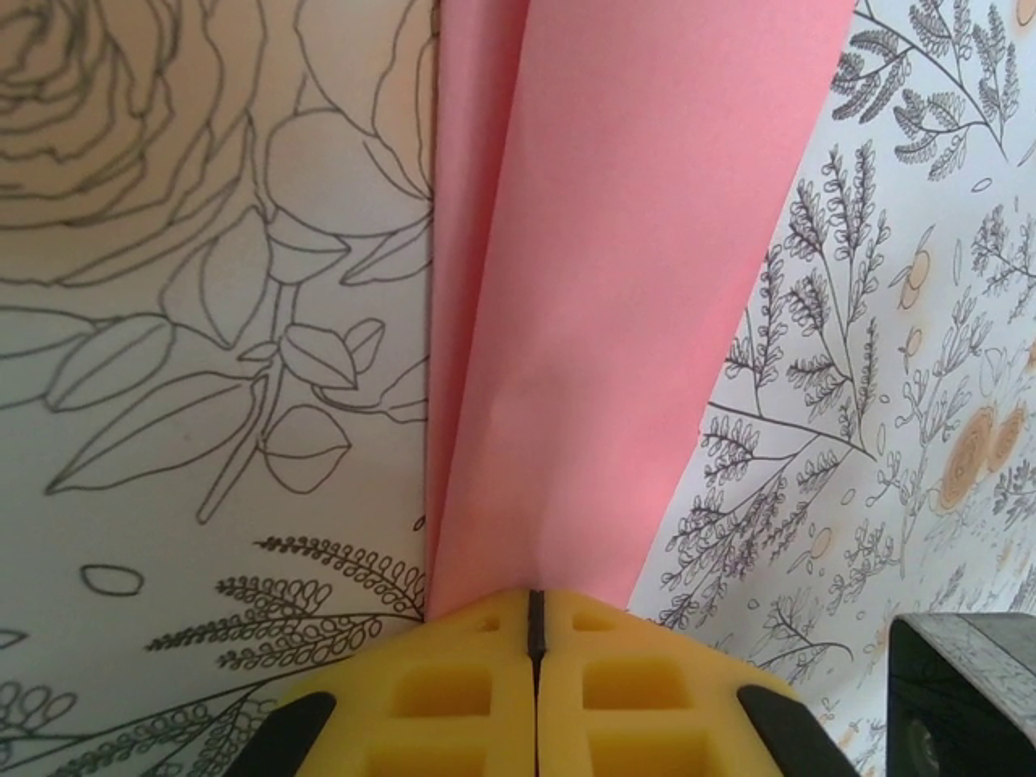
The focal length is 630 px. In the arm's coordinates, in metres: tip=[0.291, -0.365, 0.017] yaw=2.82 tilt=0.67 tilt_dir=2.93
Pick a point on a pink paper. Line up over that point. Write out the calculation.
Pink paper: pixel (659, 128)
Going straight down, the gripper lands at: (525, 611)
Offset right in the picture ~ 0.020 m
Offset up in the picture ~ 0.068 m
Picture right, in the arm's axes = (cos(yaw), sin(yaw)) = (cos(2.82), sin(2.82)) = (-0.949, 0.316)
Picture up, in the arm's axes = (-sin(yaw), cos(yaw)) = (-0.316, -0.949)
Move = offset right * picture right + offset up * picture up = 0.020 * (-0.949, 0.316) + 0.068 * (-0.316, -0.949) = (-0.040, -0.058) m
Goal = tip + move = (0.291, -0.365) + (-0.040, -0.058) = (0.251, -0.423) m
Distance to move = sqrt((-0.040)**2 + (-0.058)**2) = 0.070 m
Lined up already (within 0.02 m)? 0.070 >= 0.02, so no
